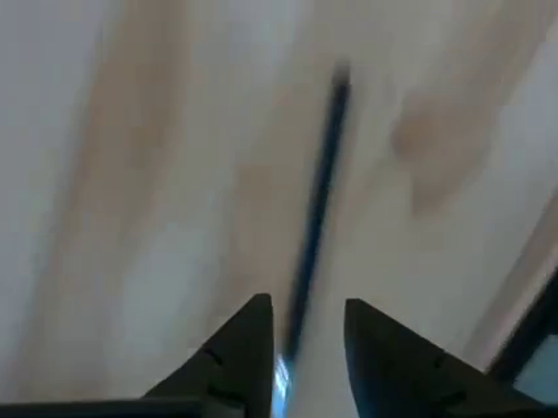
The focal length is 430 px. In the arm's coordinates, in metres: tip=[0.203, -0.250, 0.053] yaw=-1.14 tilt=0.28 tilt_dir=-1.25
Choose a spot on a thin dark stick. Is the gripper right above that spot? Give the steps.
Thin dark stick: pixel (314, 210)
Going straight down, the gripper lands at: (267, 248)
Gap right in the image ≈ 0.017 m
Gap up in the image ≈ 0.013 m
Image right, in the arm's axes = (cos(yaw), sin(yaw)) = (cos(-1.14), sin(-1.14)) = (0.418, -0.909)
Image up, in the arm's axes = (-sin(yaw), cos(yaw)) = (0.909, 0.418)
Move = gap right × image right + gap up × image up = 0.017 × (0.418, -0.909) + 0.013 × (0.909, 0.418) = (0.019, -0.010) m
New position = tip + move = (0.203, -0.250) + (0.019, -0.010) = (0.222, -0.260) m
Length of the move = √(0.019² + (-0.010)²) = 0.021 m
Lined up (within 0.02 m)? 0.021 ≥ 0.02, so no
